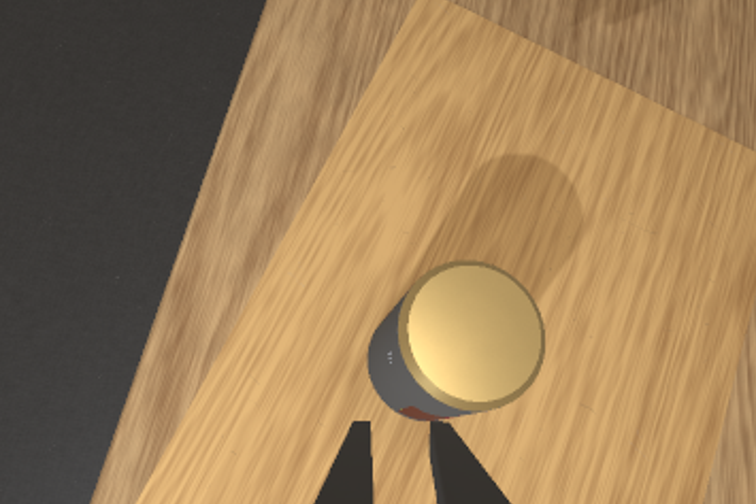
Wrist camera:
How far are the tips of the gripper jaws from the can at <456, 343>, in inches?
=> approximately 6.4 in
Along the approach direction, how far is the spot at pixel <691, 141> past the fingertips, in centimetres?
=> approximately 36.6 cm
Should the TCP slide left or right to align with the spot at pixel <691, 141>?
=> right
